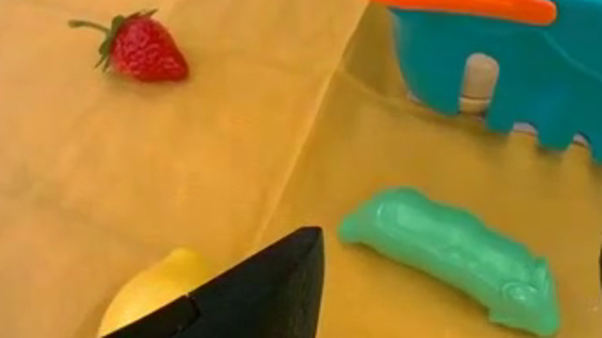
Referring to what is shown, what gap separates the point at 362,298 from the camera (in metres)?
0.22

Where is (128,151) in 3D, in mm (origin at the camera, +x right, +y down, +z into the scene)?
(-74, -8, 270)

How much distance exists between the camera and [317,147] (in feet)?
0.86

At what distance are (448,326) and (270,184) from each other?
9.6 cm

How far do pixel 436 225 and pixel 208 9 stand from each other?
0.18m

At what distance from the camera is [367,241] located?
8.80 inches

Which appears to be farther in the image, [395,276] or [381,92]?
[381,92]

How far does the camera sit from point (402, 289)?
0.22 meters

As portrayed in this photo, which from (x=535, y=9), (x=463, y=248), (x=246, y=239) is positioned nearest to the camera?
(x=535, y=9)

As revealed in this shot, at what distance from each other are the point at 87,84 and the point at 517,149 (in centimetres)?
20.7

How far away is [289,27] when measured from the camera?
1.015 feet

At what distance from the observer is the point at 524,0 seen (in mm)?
169

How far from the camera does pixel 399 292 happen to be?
21.9 centimetres

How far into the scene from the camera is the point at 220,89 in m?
0.29

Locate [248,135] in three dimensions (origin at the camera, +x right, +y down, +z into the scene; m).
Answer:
(-0.022, -0.015, 0.270)

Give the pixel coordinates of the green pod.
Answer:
[450, 257]

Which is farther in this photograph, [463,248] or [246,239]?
[246,239]

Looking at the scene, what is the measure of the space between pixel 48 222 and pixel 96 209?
18 mm
